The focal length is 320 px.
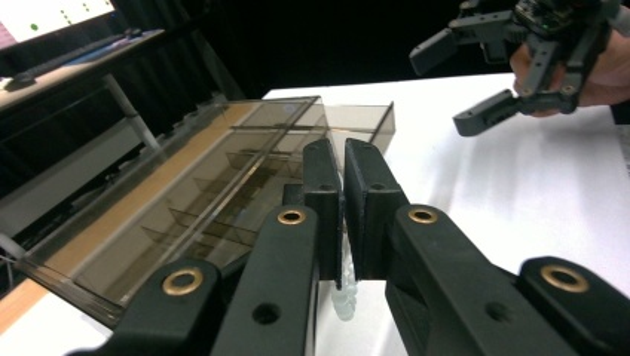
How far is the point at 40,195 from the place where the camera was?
147.3 centimetres

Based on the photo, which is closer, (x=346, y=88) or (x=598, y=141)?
(x=598, y=141)

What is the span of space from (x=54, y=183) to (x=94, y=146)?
10.58 inches

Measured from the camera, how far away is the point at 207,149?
12.74 inches

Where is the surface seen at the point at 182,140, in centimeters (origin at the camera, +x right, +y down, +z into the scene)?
(-13.4, -3.9, 32.5)

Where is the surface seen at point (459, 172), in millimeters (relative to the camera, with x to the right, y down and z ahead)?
(145, -6, 322)

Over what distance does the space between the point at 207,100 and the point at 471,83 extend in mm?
2333

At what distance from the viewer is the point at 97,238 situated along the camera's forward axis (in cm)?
24.0

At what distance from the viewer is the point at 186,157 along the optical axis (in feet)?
1.028

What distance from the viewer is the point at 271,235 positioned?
6.9cm

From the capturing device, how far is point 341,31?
1060mm

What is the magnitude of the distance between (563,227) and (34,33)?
1.883 metres

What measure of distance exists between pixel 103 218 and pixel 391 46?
0.951 meters

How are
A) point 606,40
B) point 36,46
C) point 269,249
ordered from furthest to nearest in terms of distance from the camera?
point 36,46 → point 606,40 → point 269,249

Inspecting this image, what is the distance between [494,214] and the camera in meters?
0.271

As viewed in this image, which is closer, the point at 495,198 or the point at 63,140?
the point at 495,198

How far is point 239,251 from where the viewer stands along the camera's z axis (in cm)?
22.9
